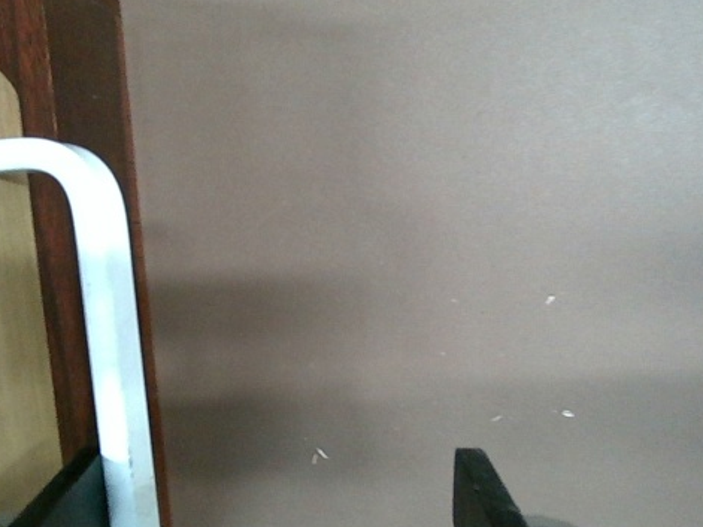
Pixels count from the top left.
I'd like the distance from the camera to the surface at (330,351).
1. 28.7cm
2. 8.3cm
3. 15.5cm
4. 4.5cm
1. 28.7cm

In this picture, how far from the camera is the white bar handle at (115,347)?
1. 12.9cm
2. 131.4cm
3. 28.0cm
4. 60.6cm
1. 12.9cm

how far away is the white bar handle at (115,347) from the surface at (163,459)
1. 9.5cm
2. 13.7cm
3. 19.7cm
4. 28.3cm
3. 19.7cm

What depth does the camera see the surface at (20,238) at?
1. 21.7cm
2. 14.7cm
2. 14.7cm

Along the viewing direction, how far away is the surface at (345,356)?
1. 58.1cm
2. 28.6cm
2. 28.6cm

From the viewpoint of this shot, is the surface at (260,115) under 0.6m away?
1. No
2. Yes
2. Yes

